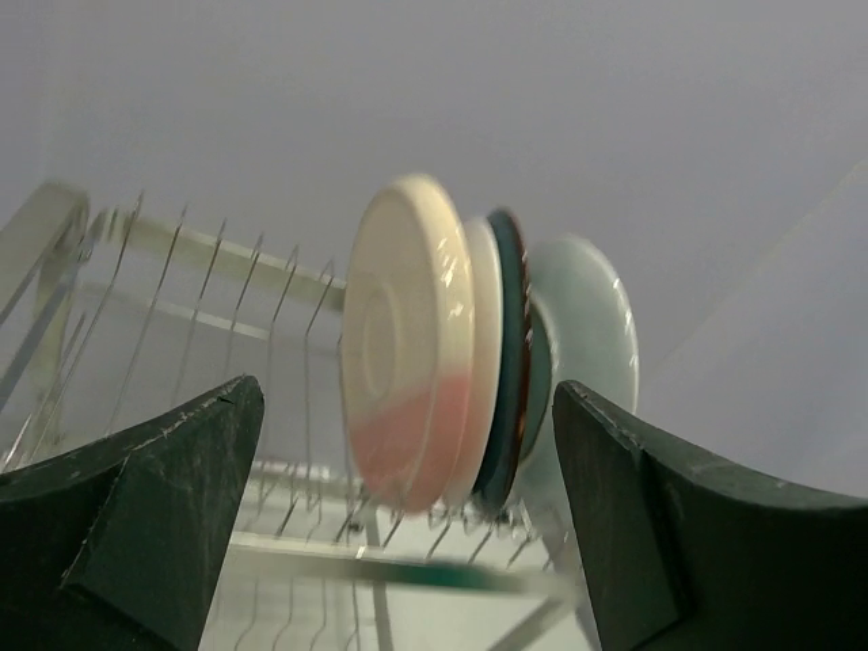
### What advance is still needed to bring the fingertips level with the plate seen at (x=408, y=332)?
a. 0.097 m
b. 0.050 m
a. 0.097 m

